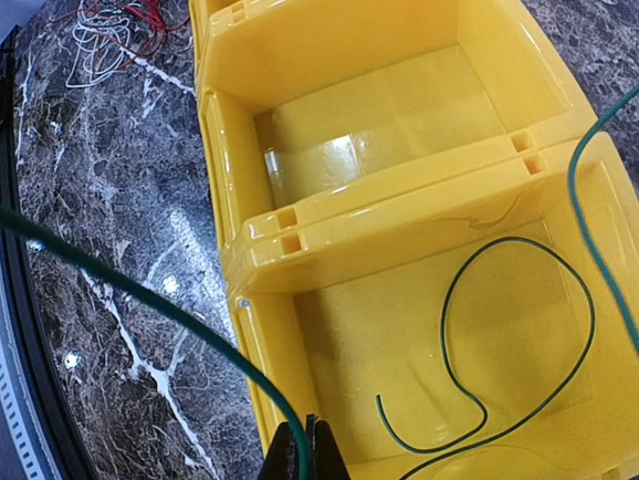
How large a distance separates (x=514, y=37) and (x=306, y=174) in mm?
136

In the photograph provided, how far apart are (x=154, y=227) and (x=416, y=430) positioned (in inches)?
8.40

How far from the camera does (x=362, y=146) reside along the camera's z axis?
0.703ft

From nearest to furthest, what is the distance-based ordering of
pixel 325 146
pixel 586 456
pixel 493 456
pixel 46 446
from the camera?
pixel 586 456
pixel 493 456
pixel 325 146
pixel 46 446

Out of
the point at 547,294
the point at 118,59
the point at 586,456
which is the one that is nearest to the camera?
the point at 586,456

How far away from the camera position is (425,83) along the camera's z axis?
0.210 m

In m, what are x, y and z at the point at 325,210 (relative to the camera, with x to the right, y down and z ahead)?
(0.002, -0.010, 0.131)

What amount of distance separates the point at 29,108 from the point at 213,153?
36.6 cm

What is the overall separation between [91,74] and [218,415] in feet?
1.168

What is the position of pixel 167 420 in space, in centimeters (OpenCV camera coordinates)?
(-10.0, 12.0, 21.8)

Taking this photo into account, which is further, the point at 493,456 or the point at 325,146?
the point at 325,146

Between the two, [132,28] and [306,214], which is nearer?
[306,214]

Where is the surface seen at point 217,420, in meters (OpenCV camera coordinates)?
(-0.062, 0.111, 0.209)

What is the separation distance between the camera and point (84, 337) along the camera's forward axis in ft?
0.832

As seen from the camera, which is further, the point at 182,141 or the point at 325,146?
the point at 182,141

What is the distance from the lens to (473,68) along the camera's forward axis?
20.2cm

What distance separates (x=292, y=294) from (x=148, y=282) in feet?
0.362

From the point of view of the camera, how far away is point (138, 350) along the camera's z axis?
23.5 centimetres

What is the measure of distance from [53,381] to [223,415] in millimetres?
181

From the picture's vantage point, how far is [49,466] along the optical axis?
0.242 m

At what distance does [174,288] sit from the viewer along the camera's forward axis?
236mm

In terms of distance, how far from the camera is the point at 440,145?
201mm

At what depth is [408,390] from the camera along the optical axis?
0.180 m
